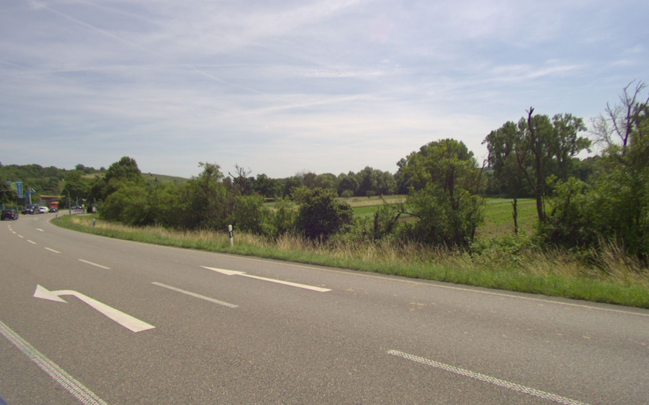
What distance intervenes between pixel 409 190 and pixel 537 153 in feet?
16.7

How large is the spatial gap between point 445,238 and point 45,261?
14.8m

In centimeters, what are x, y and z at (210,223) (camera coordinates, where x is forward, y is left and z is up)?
(2954, 857, -153)

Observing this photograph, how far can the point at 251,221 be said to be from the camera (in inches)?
949

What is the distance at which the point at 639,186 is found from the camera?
1164cm

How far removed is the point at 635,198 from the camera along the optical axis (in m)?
11.7

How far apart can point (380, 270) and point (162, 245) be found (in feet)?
40.5

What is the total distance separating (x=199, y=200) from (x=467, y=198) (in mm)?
22385

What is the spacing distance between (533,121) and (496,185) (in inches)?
109

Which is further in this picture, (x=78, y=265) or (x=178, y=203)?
(x=178, y=203)

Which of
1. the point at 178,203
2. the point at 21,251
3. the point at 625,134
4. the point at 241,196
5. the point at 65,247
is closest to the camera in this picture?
the point at 625,134

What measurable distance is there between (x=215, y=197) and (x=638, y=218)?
28.2m

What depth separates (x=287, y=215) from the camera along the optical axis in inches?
904

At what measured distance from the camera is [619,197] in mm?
13329

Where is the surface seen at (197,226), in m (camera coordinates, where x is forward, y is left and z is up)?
(31.55, 10.27, -1.86)

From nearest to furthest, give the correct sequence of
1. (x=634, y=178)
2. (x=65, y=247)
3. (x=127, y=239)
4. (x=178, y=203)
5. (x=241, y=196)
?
(x=634, y=178), (x=65, y=247), (x=127, y=239), (x=241, y=196), (x=178, y=203)

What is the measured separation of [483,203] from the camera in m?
17.4

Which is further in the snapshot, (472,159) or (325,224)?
(325,224)

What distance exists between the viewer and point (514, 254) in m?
15.0

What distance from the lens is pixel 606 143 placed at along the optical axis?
14.5 m

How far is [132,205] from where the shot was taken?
1612 inches

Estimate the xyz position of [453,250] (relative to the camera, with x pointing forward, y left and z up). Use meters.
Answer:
(15.96, -5.12, -1.86)

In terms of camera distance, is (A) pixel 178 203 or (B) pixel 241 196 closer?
(B) pixel 241 196
